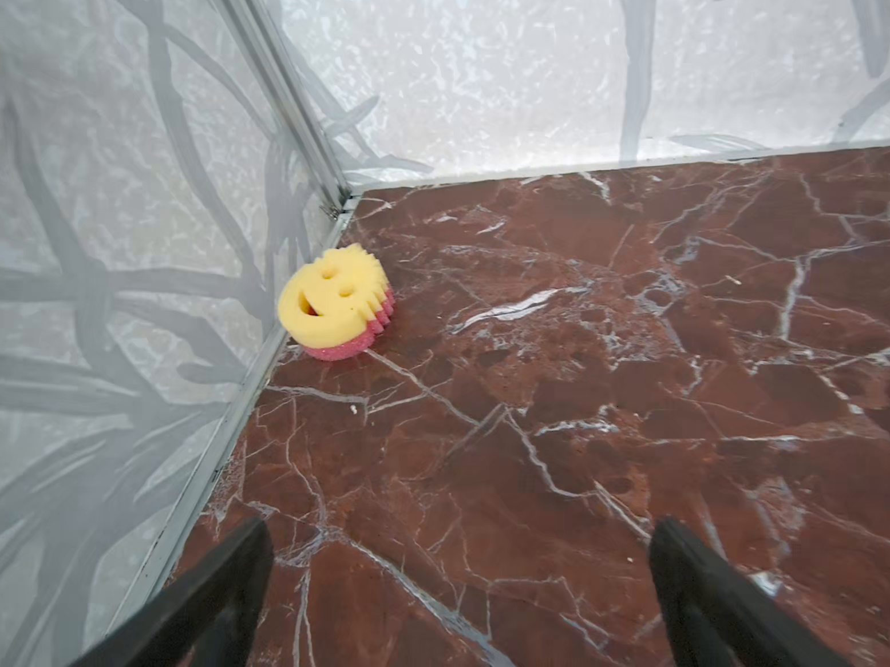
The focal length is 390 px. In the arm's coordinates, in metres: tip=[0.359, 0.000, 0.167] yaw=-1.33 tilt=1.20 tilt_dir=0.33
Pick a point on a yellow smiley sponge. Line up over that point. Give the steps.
Yellow smiley sponge: at (336, 304)
Going straight down, the gripper lands at: (519, 623)
Error right in the image ≈ -0.132 m
Error up in the image ≈ 0.214 m
Image right, in the arm's axes = (cos(yaw), sin(yaw)) = (cos(-1.33), sin(-1.33)) = (0.238, -0.971)
Image up, in the arm's axes = (-sin(yaw), cos(yaw)) = (0.971, 0.238)
Move = error right × image right + error up × image up = -0.132 × (0.238, -0.971) + 0.214 × (0.971, 0.238) = (0.176, 0.179) m
Target = tip + move = (0.359, 0.000) + (0.176, 0.179) = (0.535, 0.179) m
Length of the move = √(0.176² + 0.179²) = 0.251 m
Lined up already (within 0.02 m)? 0.251 ≥ 0.02, so no
